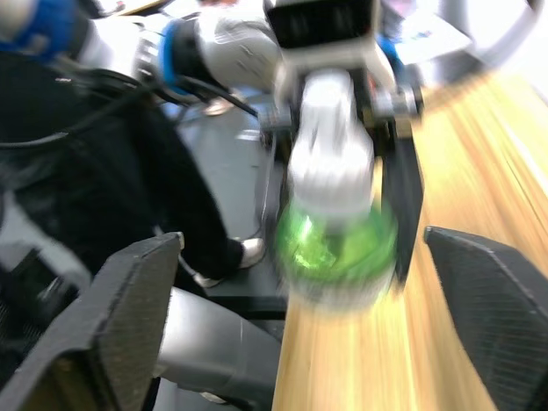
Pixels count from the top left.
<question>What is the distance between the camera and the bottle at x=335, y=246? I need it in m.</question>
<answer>The camera is 0.123 meters from the bottle at x=335, y=246.</answer>
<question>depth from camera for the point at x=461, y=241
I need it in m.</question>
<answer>Close to 0.086 meters.</answer>
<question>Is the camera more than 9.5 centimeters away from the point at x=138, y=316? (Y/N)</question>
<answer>N</answer>
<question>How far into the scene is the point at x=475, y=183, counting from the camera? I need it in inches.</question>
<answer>13.5 inches, roughly.</answer>
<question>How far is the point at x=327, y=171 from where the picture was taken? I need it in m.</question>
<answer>Close to 0.106 meters.</answer>
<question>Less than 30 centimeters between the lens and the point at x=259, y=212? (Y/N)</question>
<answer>Y</answer>
